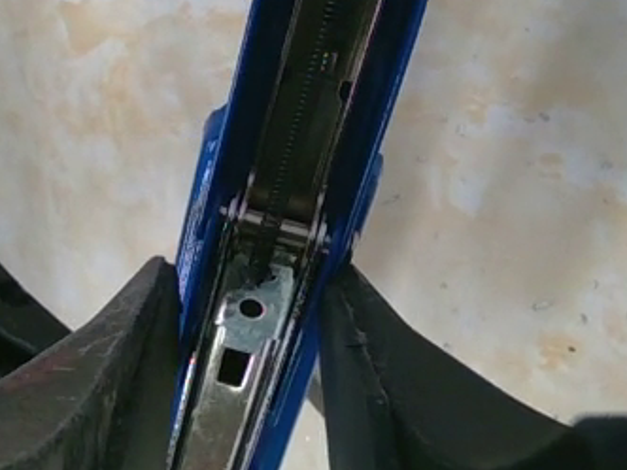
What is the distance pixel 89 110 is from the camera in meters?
0.394

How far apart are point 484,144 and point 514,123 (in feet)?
0.042

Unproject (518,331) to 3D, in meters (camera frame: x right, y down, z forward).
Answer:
(0.064, 0.030, 0.263)

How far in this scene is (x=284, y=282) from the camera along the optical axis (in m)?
0.132

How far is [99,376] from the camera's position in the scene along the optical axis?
0.088m

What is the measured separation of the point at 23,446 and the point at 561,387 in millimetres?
218

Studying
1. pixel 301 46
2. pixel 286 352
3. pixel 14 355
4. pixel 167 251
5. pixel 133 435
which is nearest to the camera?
pixel 133 435

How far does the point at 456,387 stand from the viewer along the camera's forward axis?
0.291 feet

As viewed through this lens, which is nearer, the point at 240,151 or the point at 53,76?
the point at 240,151

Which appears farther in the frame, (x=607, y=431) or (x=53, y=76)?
(x=53, y=76)

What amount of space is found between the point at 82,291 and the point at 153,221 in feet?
0.293

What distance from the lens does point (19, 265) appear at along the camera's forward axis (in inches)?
19.10

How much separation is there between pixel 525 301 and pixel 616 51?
0.081m

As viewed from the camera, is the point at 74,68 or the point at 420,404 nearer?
the point at 420,404

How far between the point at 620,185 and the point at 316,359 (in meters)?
0.125

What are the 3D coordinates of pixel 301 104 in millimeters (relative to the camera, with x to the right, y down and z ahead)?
(-2, -19, 119)

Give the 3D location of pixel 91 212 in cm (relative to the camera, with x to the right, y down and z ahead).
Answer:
(-11.4, -1.2, 41.5)

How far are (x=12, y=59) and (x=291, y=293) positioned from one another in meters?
0.356

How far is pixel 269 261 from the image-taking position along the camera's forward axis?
131 millimetres

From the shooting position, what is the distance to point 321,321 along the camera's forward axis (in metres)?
0.137

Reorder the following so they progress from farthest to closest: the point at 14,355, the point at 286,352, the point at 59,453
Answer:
the point at 14,355 → the point at 286,352 → the point at 59,453

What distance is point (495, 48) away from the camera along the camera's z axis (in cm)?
24.1

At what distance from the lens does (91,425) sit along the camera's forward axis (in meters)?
0.077
